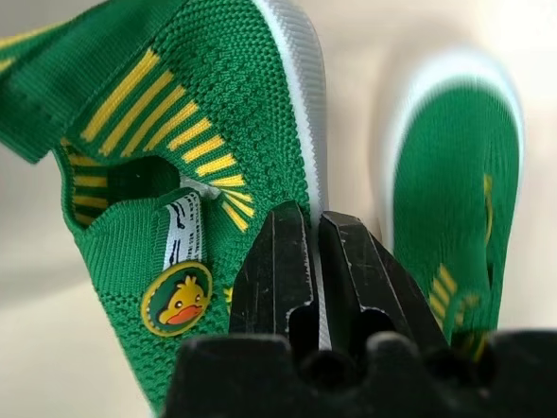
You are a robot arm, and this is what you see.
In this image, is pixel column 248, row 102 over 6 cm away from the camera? yes
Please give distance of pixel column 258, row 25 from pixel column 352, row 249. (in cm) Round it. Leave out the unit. 6
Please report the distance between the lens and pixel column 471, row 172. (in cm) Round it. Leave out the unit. 17
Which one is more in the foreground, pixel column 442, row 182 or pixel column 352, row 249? pixel column 352, row 249
